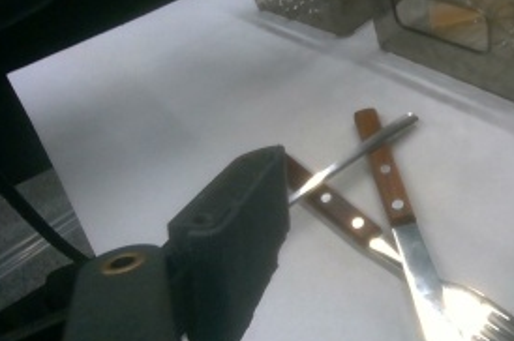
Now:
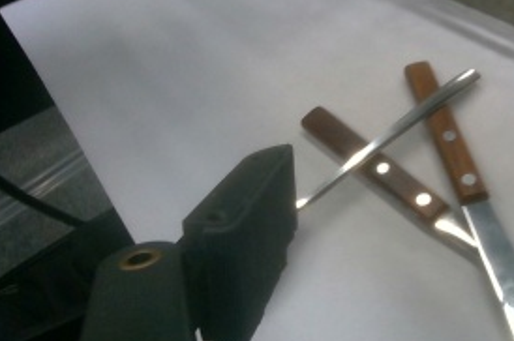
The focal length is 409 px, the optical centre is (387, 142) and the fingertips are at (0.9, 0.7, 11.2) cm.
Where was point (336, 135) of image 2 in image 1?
[291, 172]
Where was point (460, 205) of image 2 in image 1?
[390, 227]
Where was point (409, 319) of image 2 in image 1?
[338, 327]
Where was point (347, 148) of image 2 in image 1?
[299, 182]
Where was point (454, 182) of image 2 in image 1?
[387, 208]
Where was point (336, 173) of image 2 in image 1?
[289, 199]
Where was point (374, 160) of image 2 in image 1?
[319, 191]
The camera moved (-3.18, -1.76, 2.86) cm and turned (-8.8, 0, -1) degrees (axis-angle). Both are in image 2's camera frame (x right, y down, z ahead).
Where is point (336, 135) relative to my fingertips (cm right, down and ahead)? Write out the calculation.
Same point in image 1: (291, 172)
Lens distortion: small
With the camera's turn undone = (291, 172) rotated by (8.8, 0, 1) degrees = (291, 107)
Disparity in x = 291 - 336 = -45 px
Pixels from centre = 291 - 387 = -96 px
Depth = (focal length * move right - pixels from centre * move ahead) / disparity = (409 * (-3.18) - (-96) * 2.86) / (-45) = (-1300.62 - (-274.56)) / (-45) = -1026.06 / (-45) = 22.8 cm
Right of the camera = (x - centre x) * depth / focal length = (336 - 387) * 22.8 / 409 = -2.8 cm
Down from the camera = (y - centre y) * depth / focal length = (135 - 142) * 22.8 / 409 = -0.4 cm
From the fingertips = (right, down, depth) - fingertips = (-2.8, -0.4, 22.8) - (0.9, 0.7, 11.2) = (-3.7, -1.1, 11.6) cm
Between the fingers? no
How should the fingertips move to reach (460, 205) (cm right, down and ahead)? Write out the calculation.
Same point in image 1: (390, 227)
Lens distortion: small
With the camera's turn undone = (390, 227) rotated by (8.8, 0, 1) degrees = (389, 163)
Disparity in x = 389 - 460 = -71 px
Pixels from centre = 389 - 387 = 2 px
Depth = (focal length * move right - pixels from centre * move ahead) / disparity = (409 * (-3.18) - 2 * 2.86) / (-71) = (-1300.62 - 5.72) / (-71) = -1306.34 / (-71) = 18.4 cm
Right of the camera = (x - centre x) * depth / focal length = (460 - 387) * 18.4 / 409 = 3.3 cm
Down from the camera = (y - centre y) * depth / focal length = (205 - 142) * 18.4 / 409 = 2.8 cm
From the fingertips = (right, down, depth) - fingertips = (3.3, 2.8, 18.4) - (0.9, 0.7, 11.2) = (2.4, 2.1, 7.2) cm
Between the fingers? no
